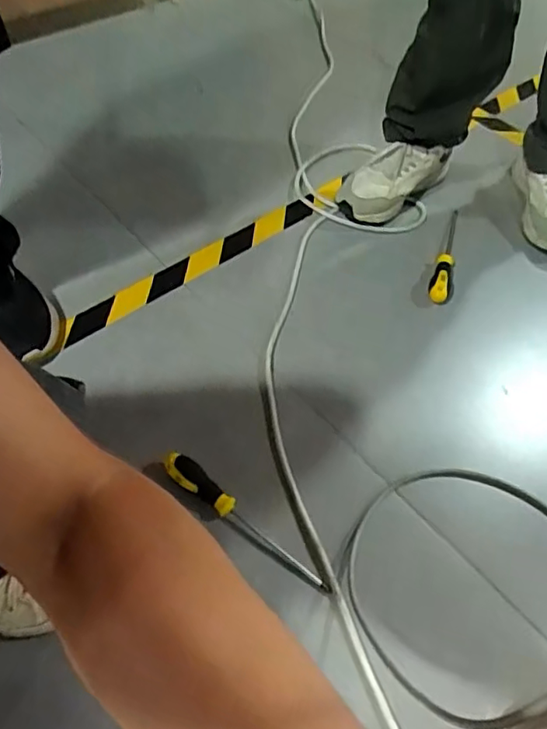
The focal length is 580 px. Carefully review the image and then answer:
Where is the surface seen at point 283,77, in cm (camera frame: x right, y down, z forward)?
(2.0, -53.9, 108.4)

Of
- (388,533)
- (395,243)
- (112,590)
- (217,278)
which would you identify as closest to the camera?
(112,590)

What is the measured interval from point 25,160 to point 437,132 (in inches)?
25.63

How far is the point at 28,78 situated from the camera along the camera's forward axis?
94.3 centimetres

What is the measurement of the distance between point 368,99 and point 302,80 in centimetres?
13.9

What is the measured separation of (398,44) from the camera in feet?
3.364

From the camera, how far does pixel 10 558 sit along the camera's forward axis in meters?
0.255

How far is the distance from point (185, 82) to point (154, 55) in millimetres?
73

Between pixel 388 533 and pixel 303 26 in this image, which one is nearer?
pixel 388 533

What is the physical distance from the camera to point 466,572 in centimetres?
70.4

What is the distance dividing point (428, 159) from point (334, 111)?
322 millimetres

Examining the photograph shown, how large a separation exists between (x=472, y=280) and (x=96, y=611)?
86.6cm

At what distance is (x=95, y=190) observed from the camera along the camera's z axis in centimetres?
92.1

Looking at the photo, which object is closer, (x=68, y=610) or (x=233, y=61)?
(x=68, y=610)

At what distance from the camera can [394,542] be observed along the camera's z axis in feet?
2.418

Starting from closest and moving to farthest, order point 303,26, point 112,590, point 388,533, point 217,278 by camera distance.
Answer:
point 112,590
point 388,533
point 217,278
point 303,26

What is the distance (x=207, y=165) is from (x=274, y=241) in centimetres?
20.2

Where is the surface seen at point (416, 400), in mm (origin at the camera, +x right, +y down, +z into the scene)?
(207, 52, 834)

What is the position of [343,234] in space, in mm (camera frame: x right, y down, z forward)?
(120, -224, 993)

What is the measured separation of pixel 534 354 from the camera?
900 mm

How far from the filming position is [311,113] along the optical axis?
1222mm

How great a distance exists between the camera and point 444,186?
1.105 m

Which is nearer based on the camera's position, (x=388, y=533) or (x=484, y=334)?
(x=388, y=533)
